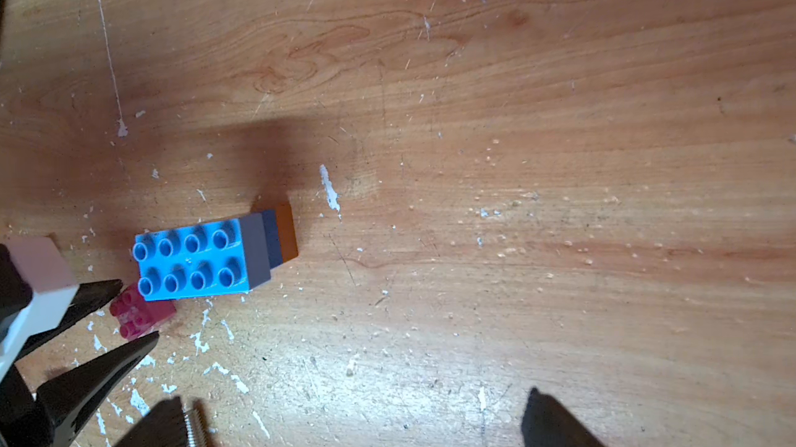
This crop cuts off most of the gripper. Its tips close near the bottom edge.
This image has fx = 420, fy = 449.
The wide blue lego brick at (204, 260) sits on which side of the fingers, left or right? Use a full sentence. Compared with the jaws, the wide blue lego brick at (204, 260) is off to the left.
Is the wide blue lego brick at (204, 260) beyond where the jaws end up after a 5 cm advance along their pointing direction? Yes
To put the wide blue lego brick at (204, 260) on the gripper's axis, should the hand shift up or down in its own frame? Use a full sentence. In gripper coordinates, the vertical direction toward the wide blue lego brick at (204, 260) is down.
